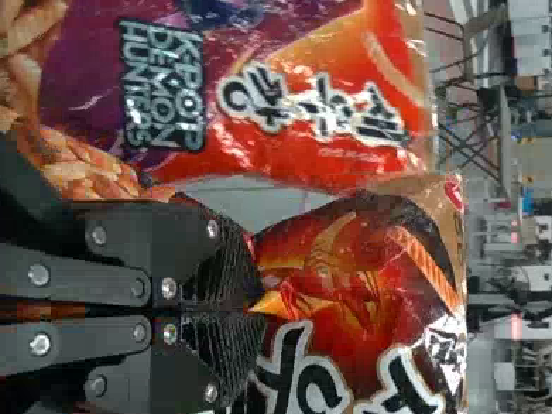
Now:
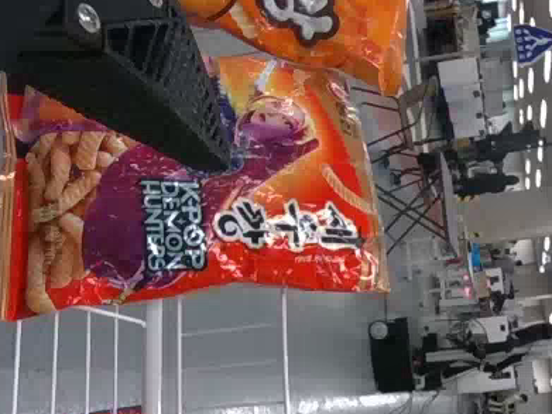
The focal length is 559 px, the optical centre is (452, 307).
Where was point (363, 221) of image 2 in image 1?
[412, 114]
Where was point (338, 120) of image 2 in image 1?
out of view
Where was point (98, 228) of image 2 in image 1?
[60, 79]
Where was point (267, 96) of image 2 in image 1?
out of view
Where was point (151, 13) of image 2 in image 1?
moved
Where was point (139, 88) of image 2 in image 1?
out of view
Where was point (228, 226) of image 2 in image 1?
[235, 98]
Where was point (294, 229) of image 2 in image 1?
[322, 112]
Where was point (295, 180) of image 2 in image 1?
[329, 47]
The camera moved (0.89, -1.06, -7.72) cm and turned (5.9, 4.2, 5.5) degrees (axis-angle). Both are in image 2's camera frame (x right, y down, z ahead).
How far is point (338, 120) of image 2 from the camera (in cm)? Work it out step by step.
Match in image 1: out of view, so can't triangulate
Depth by eye: about 38.5 cm
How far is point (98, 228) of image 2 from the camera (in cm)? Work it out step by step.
Match in image 1: (60, 79)
Lens distortion: too large to triangulate
Depth by eye: about 29.0 cm
